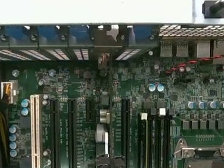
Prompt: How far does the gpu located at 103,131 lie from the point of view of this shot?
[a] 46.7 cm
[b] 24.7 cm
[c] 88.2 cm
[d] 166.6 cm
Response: b

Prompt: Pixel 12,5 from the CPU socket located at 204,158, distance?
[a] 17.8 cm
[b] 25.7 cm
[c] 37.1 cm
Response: b

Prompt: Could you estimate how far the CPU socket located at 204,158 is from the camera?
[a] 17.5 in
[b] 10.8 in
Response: b

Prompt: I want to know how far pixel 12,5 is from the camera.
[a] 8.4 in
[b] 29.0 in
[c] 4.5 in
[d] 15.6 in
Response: c

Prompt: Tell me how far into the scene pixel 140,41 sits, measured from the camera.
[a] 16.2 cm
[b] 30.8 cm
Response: a

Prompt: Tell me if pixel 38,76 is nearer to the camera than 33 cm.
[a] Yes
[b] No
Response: a

